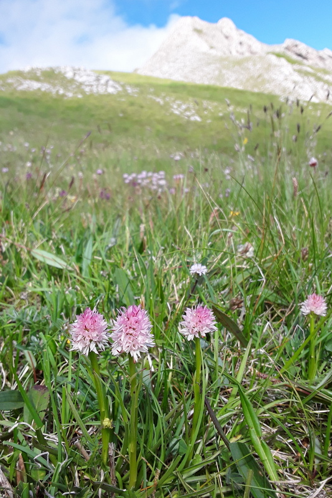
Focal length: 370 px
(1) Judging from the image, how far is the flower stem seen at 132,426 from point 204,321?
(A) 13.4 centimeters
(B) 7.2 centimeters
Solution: (B)
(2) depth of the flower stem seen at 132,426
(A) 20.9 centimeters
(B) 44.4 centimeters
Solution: (A)
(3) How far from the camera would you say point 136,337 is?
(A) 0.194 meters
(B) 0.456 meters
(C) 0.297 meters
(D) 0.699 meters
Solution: (A)
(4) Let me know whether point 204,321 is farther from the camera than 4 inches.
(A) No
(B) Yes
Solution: (B)
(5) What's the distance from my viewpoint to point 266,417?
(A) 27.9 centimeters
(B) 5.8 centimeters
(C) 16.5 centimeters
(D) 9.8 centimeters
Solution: (A)
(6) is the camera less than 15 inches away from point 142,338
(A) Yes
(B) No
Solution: (A)
